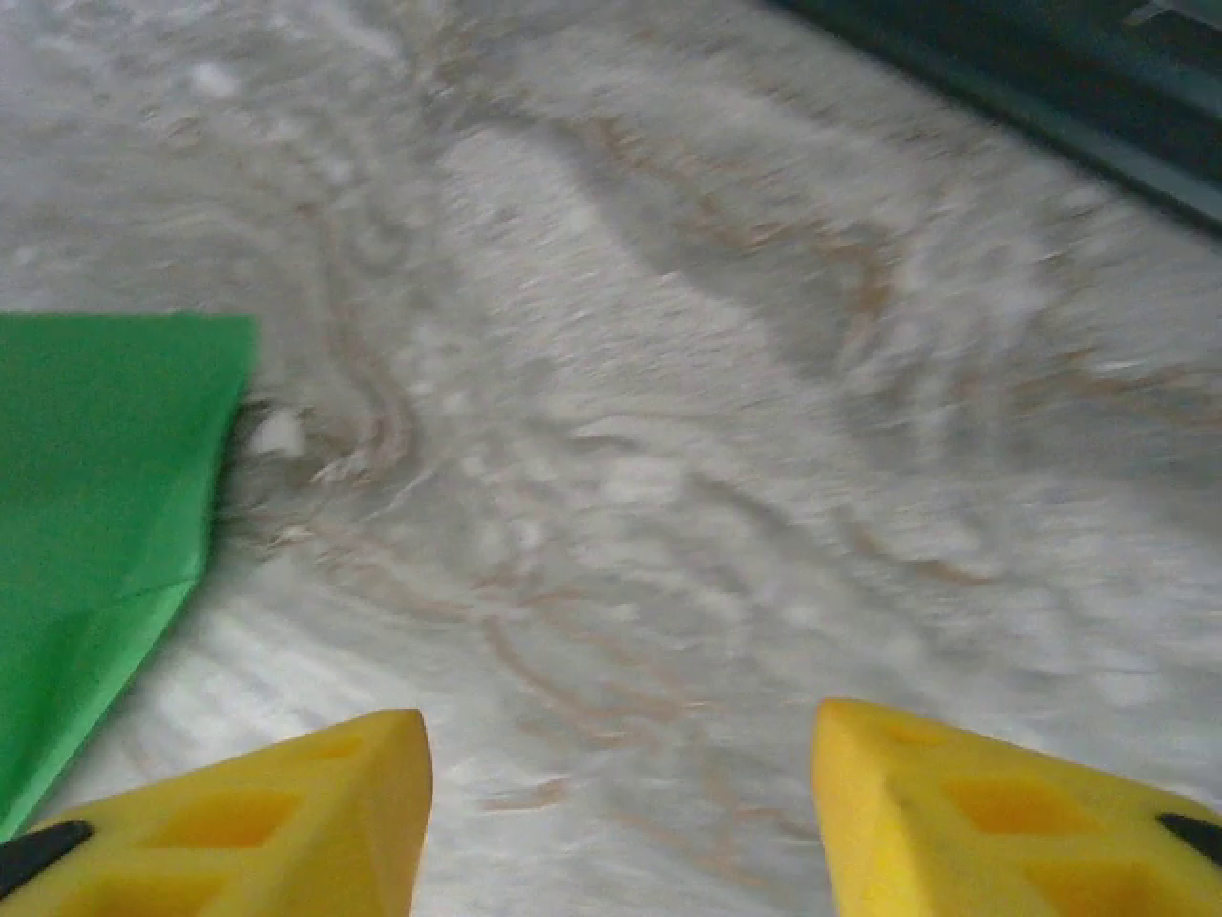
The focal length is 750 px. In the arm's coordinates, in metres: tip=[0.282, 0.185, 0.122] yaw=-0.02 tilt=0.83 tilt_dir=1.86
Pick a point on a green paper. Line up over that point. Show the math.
Green paper: at (117, 402)
Spot straight below the gripper: (754, 727)
Gap right in the image ≈ -0.189 m
Gap up in the image ≈ 0.100 m
Image right, in the arm's axes = (cos(yaw), sin(yaw)) = (cos(-0.02), sin(-0.02)) = (1.000, -0.020)
Image up, in the arm's axes = (-sin(yaw), cos(yaw)) = (0.020, 1.000)
Move = gap right · image right + gap up · image up = -0.189 · (1.000, -0.020) + 0.100 · (0.020, 1.000) = (-0.187, 0.104) m
Goal = tip + move = (0.282, 0.185) + (-0.187, 0.104) = (0.095, 0.289) m
Length of the move = √((-0.187)² + 0.104²) = 0.214 m
Lined up to begin with (within 0.02 m)? 0.214 ≥ 0.02, so no
